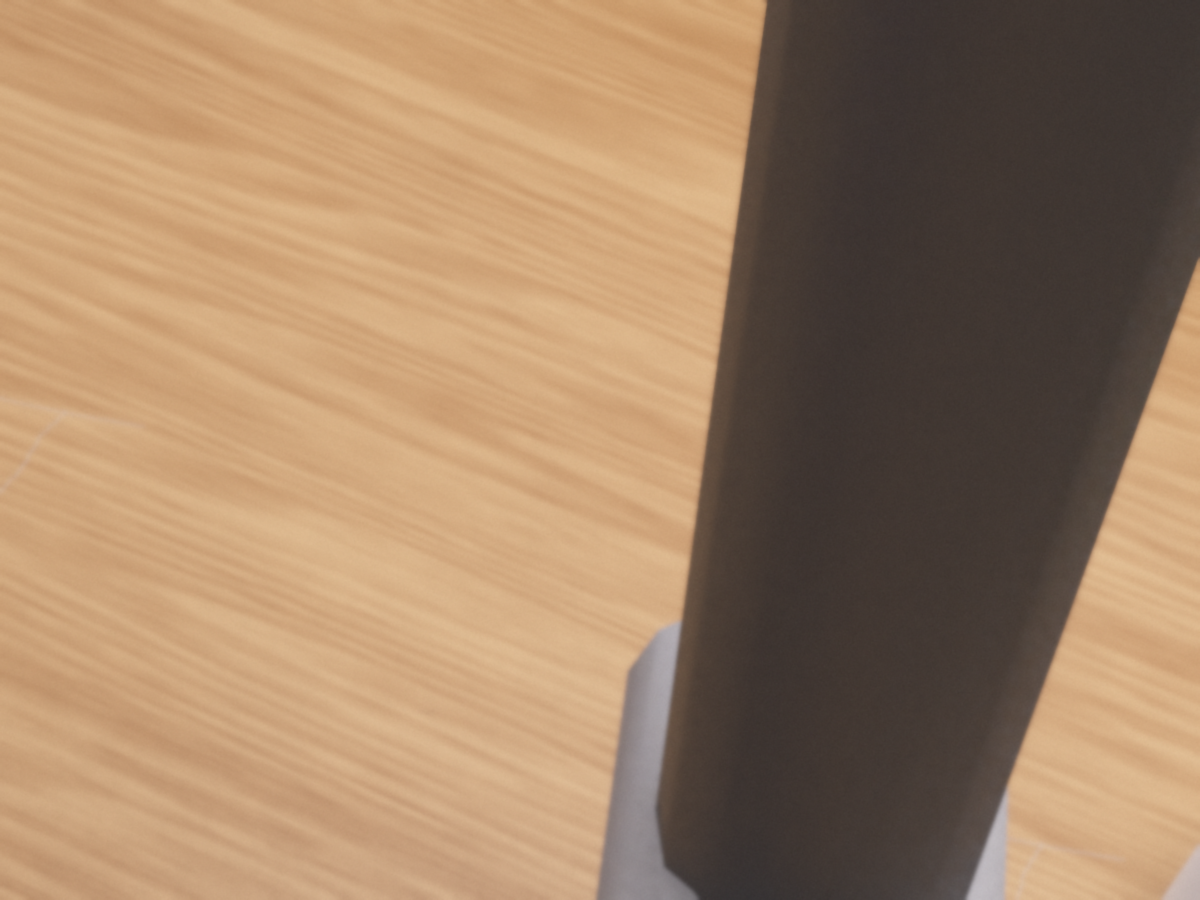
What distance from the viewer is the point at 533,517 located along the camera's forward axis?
738mm

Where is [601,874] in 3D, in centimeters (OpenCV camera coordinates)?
(0.0, 8.7, 51.8)

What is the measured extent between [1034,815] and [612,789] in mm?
209

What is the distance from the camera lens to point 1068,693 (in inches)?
28.55

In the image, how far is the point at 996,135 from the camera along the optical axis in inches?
11.79

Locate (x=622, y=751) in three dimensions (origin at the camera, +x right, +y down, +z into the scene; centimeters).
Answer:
(0.5, 6.4, 53.2)

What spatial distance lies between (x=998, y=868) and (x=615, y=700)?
21.1cm

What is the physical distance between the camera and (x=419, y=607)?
0.715 meters

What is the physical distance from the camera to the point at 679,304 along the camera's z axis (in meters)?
0.794

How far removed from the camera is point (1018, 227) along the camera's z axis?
1.021 ft

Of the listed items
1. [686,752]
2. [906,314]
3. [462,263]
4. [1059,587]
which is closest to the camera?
[906,314]

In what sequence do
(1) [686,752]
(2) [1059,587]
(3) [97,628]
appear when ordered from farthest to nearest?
1. (3) [97,628]
2. (1) [686,752]
3. (2) [1059,587]

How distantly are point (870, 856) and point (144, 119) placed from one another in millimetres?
454

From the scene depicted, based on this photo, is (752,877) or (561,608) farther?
(561,608)

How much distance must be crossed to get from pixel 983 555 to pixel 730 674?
0.214 feet

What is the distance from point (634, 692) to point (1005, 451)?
0.203m

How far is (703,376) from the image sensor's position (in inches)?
30.61

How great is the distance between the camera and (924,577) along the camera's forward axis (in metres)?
0.373

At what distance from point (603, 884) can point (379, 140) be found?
36.7cm

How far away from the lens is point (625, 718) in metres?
0.538

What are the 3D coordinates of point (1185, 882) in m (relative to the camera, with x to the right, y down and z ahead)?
(0.148, 0.109, 0.636)

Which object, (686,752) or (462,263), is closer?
(686,752)
